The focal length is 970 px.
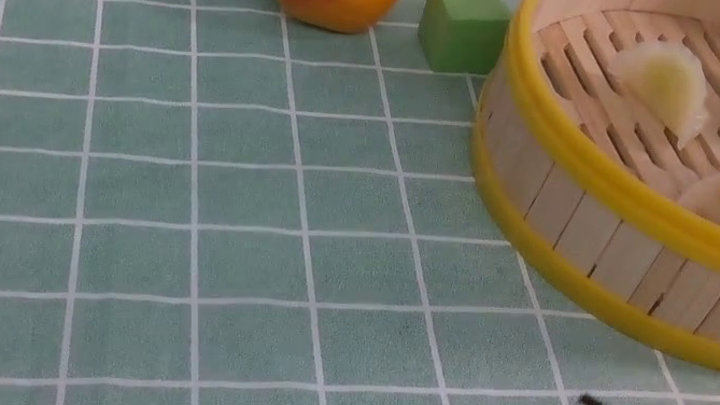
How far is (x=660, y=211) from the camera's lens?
1.230 feet

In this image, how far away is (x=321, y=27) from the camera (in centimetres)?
53.2

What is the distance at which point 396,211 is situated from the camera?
1.458 ft

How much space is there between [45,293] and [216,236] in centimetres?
7.7

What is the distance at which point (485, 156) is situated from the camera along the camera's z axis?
0.453 meters

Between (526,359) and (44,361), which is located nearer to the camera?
(44,361)

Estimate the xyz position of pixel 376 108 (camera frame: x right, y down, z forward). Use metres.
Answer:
(0.008, -0.047, 0.495)

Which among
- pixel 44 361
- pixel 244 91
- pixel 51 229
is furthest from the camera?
pixel 244 91

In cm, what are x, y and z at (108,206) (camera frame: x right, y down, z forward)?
(-10.8, 0.1, 40.9)

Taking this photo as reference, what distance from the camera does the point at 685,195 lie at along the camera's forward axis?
1.406ft

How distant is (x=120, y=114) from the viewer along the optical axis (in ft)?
1.481

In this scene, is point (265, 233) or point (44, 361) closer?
point (44, 361)

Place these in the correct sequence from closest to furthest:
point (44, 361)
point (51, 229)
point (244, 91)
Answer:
point (44, 361), point (51, 229), point (244, 91)

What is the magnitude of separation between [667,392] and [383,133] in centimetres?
17.7

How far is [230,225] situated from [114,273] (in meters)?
0.057

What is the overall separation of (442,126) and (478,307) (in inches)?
4.57

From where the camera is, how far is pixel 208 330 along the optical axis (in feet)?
1.227

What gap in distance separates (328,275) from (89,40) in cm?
18.4

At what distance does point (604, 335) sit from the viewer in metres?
0.416

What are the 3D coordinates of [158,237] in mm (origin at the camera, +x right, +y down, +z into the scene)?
(-84, 15, 402)

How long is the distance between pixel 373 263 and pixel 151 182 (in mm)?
104

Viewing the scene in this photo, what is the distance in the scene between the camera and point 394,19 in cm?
55.3

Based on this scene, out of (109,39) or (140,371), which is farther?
(109,39)
